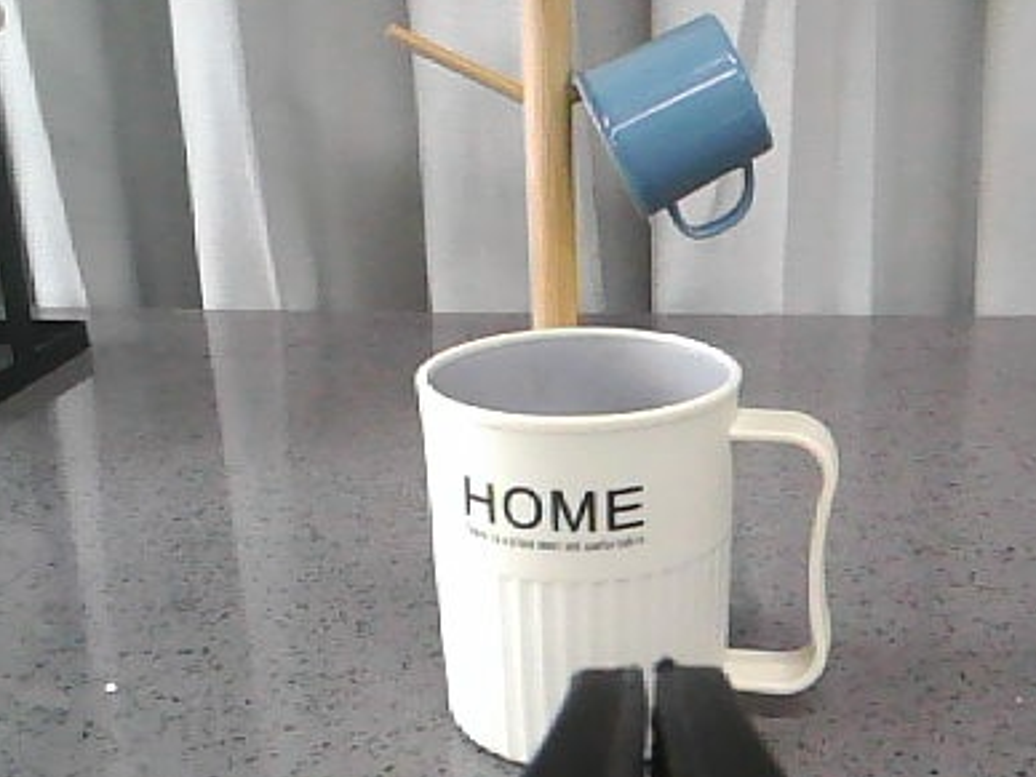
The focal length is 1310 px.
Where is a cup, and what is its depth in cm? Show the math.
Pixel: (679, 116)
Edge pixels: (617, 170), (757, 99)
Apparent size = √((757 - 617)² + (170 - 99)²) = 157 px
Real size ≈ 6.8 cm
Depth = focal length · real size / apparent size = 1310 · 6.8 / 157 = 56.7 cm
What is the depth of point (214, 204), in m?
0.769
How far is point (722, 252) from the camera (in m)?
0.756
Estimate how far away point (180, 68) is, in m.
0.742
